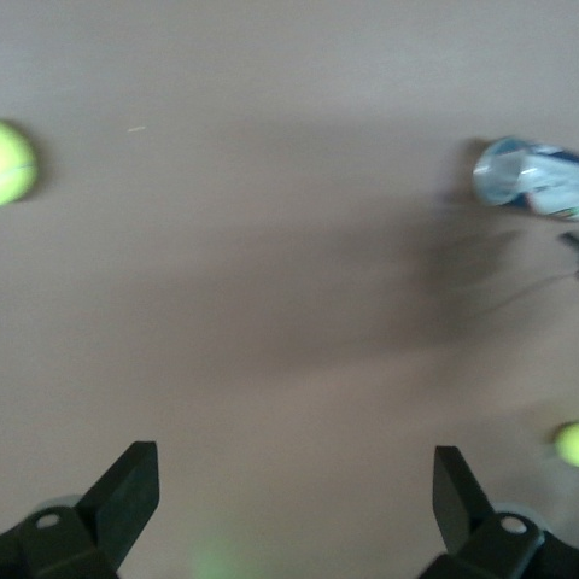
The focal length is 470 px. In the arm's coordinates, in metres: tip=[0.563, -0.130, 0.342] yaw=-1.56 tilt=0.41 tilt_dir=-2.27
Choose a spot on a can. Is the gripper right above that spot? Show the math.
Can: pixel (537, 177)
Spot straight below the gripper: (206, 246)
Offset right in the picture ≈ 0.312 m
Offset up in the picture ≈ 0.063 m
Picture right, in the arm's axes = (cos(yaw), sin(yaw)) = (cos(-1.56), sin(-1.56)) = (0.011, -1.000)
Picture up, in the arm's axes = (-sin(yaw), cos(yaw)) = (1.000, 0.011)
Move = offset right × picture right + offset up × picture up = 0.312 × (0.011, -1.000) + 0.063 × (1.000, 0.011) = (0.066, -0.311) m
Goal = tip + move = (0.563, -0.130) + (0.066, -0.311) = (0.629, -0.441) m
Distance to move = √(0.066² + (-0.311)²) = 0.318 m
Lined up (within 0.02 m)? 0.318 ≥ 0.02, so no
